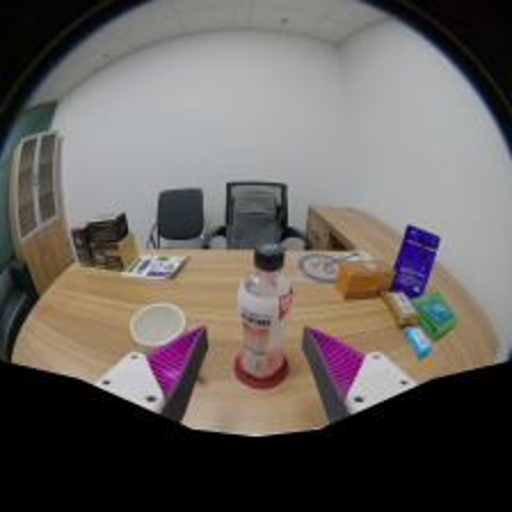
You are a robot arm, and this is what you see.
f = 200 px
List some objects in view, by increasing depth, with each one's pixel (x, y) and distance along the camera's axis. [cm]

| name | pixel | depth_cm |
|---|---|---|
| plastic bottle | [266, 300] | 19.6 |
| red round coaster | [252, 380] | 26.5 |
| white bowl | [154, 325] | 28.7 |
| brown cardboard box | [398, 305] | 37.1 |
| brown cardboard box | [355, 280] | 42.5 |
| purple pouch | [412, 268] | 42.5 |
| black box | [113, 227] | 46.8 |
| brown cardboard box | [115, 257] | 50.3 |
| black office chair | [257, 213] | 123.9 |
| black office chair | [179, 211] | 141.4 |

